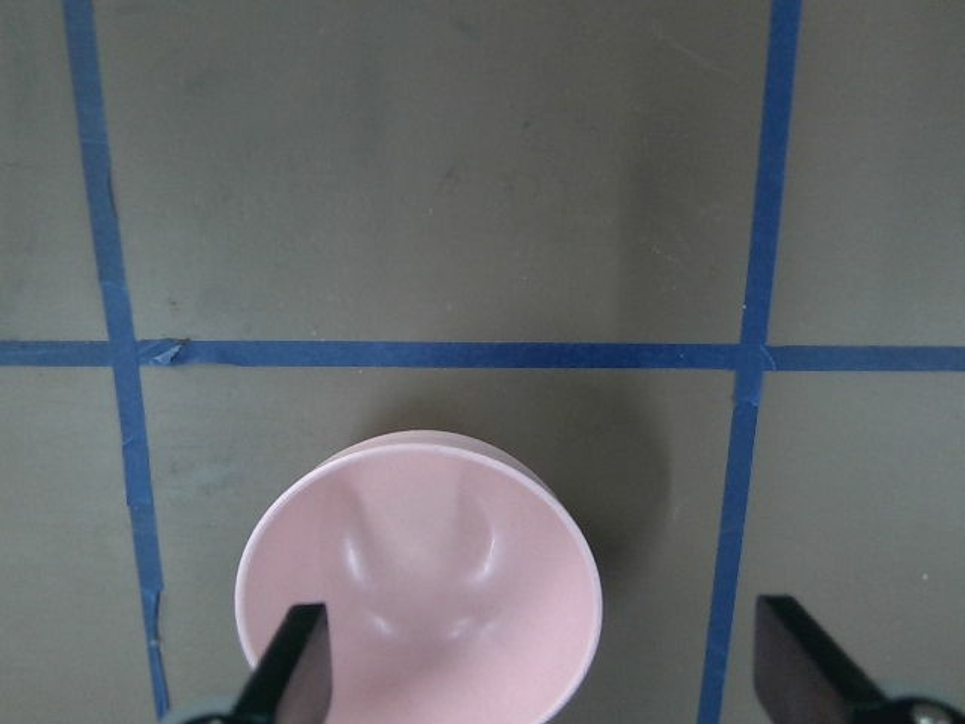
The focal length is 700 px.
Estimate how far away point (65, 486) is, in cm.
27.3
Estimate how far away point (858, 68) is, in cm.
23.2
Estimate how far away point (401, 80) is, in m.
0.233
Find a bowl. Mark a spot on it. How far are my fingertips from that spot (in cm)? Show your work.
Where the fingertips would meet: at (537, 616), depth ≈ 16.0 cm
Bowl: at (450, 569), depth ≈ 27.7 cm
Ahead = object depth - fingertip depth = 27.7 - 16.0 = 11.7 cm
Right of the fingertips ≈ -2.6 cm
Down from the fingertips ≈ 2.3 cm
Distance = sqrt(ahead^2 + right^2 + down^2) = sqrt(11.7^2 + (-2.6)^2 + 2.3^2) = 12.2 cm
